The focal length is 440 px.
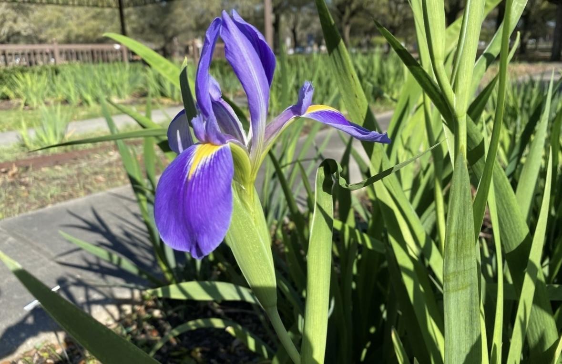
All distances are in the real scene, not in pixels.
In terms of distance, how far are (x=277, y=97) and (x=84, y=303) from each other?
2.90 metres

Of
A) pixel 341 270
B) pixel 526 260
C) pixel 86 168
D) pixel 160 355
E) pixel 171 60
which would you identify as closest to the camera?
pixel 526 260

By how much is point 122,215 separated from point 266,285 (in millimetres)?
1807

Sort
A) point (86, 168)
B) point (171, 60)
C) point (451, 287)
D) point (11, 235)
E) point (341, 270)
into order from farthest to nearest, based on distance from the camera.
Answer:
point (171, 60) > point (86, 168) > point (11, 235) > point (341, 270) > point (451, 287)

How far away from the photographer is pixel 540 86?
272cm

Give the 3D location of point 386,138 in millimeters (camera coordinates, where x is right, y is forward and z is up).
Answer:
(127, 534, 52)

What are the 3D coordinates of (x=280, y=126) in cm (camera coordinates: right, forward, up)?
(0, 60, 7)

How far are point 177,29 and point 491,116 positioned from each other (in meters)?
28.2

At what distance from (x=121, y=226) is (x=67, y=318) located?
163 cm

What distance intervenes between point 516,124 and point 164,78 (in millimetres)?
4386

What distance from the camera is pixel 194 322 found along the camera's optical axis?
108 centimetres

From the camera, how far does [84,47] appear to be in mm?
9312

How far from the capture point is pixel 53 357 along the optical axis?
125 cm

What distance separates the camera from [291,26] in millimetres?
34438

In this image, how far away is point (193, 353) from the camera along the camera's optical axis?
126 centimetres

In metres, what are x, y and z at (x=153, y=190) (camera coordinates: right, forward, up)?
(-0.40, 1.38, -0.03)

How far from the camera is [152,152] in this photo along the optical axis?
1.41 m

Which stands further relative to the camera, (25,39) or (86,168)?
(25,39)

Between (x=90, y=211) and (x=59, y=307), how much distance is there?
1877mm

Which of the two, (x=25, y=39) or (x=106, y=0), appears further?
(x=25, y=39)

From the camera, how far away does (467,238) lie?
501mm

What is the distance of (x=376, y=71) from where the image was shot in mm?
5102

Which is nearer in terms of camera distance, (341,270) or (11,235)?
(341,270)
